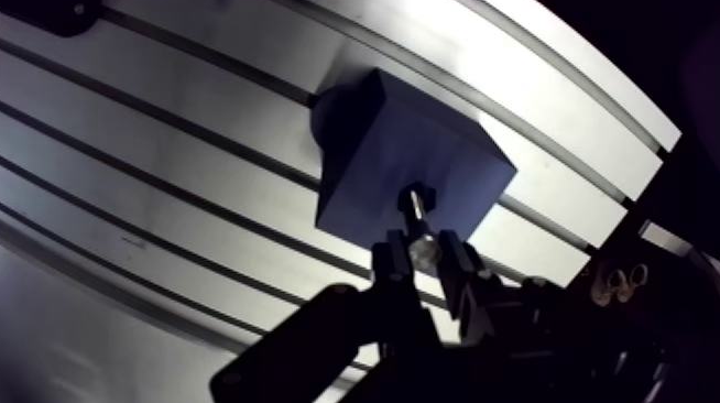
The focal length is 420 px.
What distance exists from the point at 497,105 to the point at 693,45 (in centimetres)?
77.5

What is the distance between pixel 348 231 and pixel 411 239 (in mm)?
46

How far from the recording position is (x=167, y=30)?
0.226 meters

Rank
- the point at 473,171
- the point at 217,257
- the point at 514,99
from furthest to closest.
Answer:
1. the point at 217,257
2. the point at 514,99
3. the point at 473,171

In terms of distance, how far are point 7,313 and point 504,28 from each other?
0.527 metres

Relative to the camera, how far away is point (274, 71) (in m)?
0.237

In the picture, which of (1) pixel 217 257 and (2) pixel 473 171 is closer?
(2) pixel 473 171

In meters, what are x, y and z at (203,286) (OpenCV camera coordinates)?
(-0.125, 0.068, 0.318)

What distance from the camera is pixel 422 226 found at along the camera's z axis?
0.577 feet

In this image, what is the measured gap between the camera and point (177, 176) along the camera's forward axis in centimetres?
27.0

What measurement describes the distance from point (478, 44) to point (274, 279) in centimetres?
21.9

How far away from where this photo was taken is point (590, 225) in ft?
0.971

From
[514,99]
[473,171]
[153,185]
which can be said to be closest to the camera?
[473,171]

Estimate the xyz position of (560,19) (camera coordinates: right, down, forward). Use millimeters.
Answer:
(125, -112, 223)

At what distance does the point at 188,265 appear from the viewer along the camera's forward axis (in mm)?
308

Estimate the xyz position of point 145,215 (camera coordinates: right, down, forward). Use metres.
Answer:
(-0.158, 0.010, 0.284)

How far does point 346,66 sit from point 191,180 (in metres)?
0.129

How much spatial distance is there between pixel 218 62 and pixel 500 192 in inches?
7.05

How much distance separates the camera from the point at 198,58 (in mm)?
232

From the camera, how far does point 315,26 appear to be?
8.88 inches

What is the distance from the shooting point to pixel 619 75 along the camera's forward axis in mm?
238

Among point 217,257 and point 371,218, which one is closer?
point 371,218

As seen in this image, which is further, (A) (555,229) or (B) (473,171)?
(A) (555,229)
